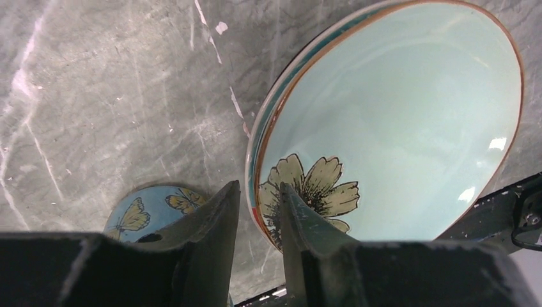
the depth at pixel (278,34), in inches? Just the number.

7.2

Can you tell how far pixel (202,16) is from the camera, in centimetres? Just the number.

16.7

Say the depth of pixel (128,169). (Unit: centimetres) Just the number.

19.8

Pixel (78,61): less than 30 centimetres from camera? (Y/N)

Y

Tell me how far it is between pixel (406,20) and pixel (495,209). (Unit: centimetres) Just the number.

30.3

